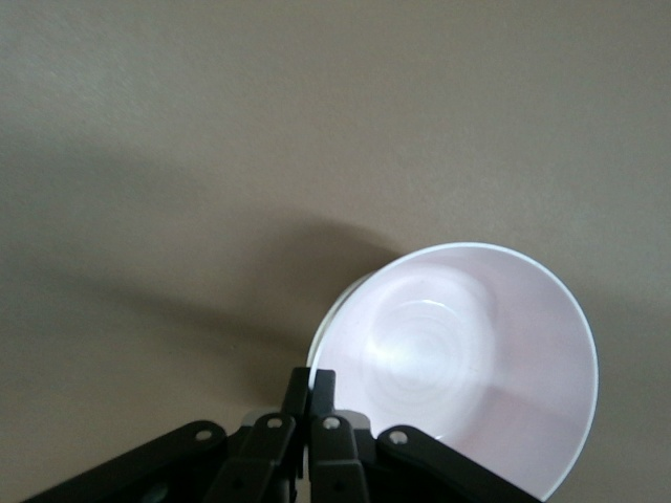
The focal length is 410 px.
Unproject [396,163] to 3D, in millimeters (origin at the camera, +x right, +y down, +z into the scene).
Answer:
(32, -50, 221)

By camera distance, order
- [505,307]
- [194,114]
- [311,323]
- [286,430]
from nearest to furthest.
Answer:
[286,430] < [505,307] < [194,114] < [311,323]

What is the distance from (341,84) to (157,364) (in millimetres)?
181

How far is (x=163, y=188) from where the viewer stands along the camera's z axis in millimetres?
210

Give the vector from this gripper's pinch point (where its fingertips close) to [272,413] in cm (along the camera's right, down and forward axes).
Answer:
(-1.0, -1.4, -4.0)

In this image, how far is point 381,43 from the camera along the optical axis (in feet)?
0.693

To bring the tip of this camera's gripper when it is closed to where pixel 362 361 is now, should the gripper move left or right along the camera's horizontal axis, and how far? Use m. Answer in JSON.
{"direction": "right", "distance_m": 0.022}

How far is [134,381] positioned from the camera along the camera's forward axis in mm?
223

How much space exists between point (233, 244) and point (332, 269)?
0.056 meters

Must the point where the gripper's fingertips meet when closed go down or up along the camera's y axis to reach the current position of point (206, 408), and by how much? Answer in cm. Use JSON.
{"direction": "down", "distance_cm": 2.4}

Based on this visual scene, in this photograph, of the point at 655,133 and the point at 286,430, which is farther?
the point at 655,133

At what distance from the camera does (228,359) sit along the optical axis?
8.94 inches

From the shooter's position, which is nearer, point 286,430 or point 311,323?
point 286,430

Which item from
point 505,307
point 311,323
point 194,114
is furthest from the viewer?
point 311,323

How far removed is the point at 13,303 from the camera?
211mm

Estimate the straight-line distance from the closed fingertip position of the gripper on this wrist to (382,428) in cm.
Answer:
5.2

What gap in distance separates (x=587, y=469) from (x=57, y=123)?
0.368 meters

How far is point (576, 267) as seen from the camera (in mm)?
240

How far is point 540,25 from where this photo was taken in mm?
218

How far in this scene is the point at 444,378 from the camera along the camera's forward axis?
0.664 feet

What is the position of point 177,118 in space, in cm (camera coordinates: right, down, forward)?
(-8.2, -7.0, 20.6)

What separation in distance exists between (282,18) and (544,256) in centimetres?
19.5

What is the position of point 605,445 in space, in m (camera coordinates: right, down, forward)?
(0.171, 0.122, 0.258)

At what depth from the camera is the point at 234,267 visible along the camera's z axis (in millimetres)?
220

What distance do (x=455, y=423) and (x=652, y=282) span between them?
15.6cm

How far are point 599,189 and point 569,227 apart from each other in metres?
0.028

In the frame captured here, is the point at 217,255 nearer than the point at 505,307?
No
